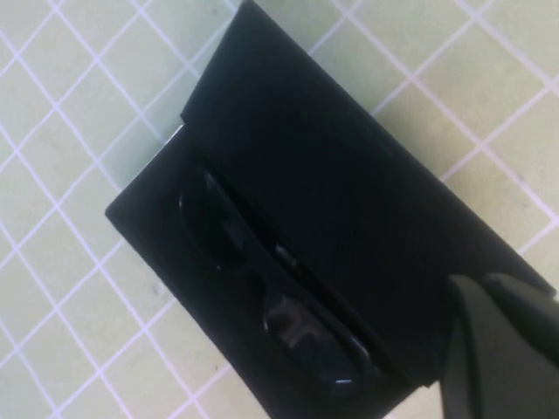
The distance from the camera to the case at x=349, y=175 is 21.7 cm.
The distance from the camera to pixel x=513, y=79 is 25.0 cm.
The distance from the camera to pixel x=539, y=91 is 24.6 cm.
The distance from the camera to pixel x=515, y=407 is 6.7 cm.
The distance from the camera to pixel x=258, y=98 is 23.4 cm.
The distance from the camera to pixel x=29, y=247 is 33.0 cm.
